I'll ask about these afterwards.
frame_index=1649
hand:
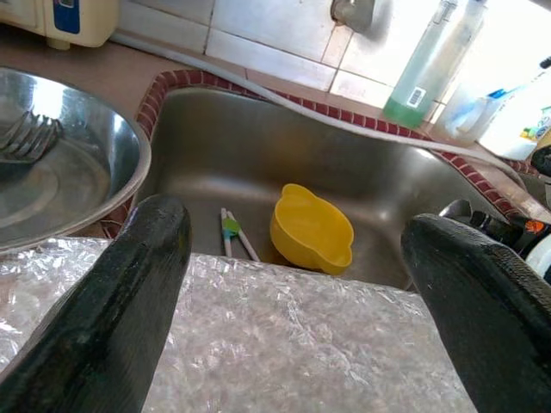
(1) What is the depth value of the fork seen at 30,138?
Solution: about 8.2 inches
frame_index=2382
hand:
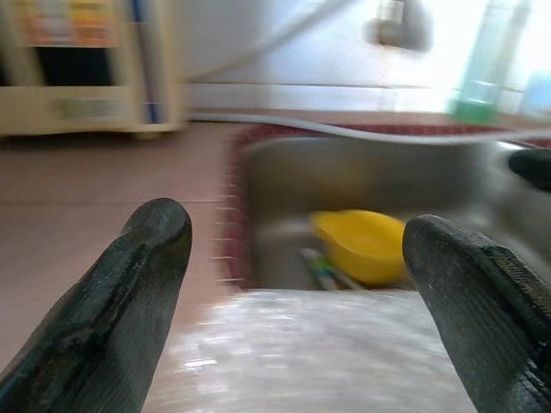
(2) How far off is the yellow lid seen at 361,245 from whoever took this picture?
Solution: about 16.6 inches
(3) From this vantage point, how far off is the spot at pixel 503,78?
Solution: about 18.5 inches
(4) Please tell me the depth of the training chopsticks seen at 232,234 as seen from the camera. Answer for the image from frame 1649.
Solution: about 16.8 inches
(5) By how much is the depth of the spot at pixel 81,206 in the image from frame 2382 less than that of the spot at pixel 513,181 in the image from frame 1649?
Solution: 9.1 inches
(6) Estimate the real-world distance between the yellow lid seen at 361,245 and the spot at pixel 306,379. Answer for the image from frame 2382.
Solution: about 12.8 inches
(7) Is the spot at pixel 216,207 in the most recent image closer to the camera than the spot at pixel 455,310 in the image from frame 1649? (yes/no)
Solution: no
